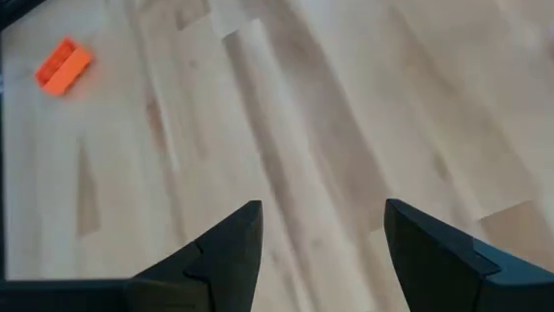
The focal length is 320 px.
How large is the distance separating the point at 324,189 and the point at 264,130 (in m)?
0.08

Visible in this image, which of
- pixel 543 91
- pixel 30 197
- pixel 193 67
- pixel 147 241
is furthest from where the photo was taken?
pixel 30 197

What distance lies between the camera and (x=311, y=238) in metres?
0.24

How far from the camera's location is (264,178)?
0.27 metres

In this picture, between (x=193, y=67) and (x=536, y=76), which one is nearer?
(x=536, y=76)

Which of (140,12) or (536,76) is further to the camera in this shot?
(140,12)

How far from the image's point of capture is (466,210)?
0.21m

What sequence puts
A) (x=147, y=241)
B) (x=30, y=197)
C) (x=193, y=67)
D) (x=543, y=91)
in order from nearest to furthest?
(x=543, y=91) → (x=147, y=241) → (x=193, y=67) → (x=30, y=197)

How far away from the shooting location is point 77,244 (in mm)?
333

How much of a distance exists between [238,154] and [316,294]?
0.13 metres

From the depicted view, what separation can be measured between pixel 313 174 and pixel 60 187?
287 mm

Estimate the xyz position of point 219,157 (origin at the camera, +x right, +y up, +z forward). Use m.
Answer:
(-0.051, -0.001, 0.295)

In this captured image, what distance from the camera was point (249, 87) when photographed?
0.988ft

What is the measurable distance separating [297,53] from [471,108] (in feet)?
0.50

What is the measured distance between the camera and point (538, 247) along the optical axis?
19.0 centimetres

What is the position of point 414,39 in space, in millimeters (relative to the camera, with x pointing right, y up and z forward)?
(111, 95, 252)

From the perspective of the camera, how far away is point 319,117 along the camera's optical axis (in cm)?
26.7

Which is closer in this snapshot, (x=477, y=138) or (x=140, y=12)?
(x=477, y=138)

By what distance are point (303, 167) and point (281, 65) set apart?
0.325 feet

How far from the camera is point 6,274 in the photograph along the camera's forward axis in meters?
0.36

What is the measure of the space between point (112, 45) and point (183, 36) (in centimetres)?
10.2

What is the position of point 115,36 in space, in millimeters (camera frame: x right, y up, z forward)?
(-192, 143, 392)

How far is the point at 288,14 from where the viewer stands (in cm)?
30.5
